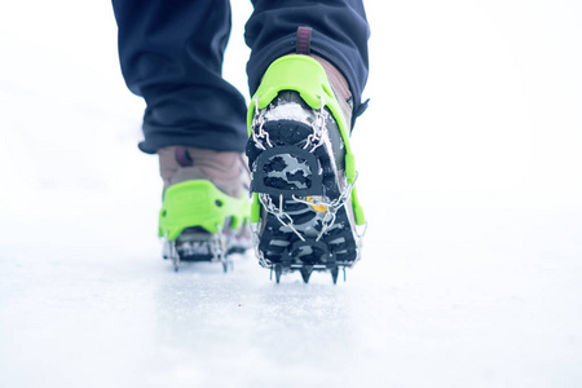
From the green crampon at (314, 97), how far is the hiking boot at (304, 168)? Report lengths in centimeters. 7.0 centimeters
How far away from the viewer does the green crampon at (314, 97) sit? Report lengths in centimeters. 71.1 centimeters
So how far away from us is the hiking boot at (304, 168) in this picture? Report lengths in centimeters. 71.1 centimeters
From this vantage point, how far off is pixel (325, 40)? Report lengths in centimeters. 77.5 centimeters
How far is it from pixel (179, 44) over to pixel (317, 122)? Report lengths in centimeters. 32.9 centimeters
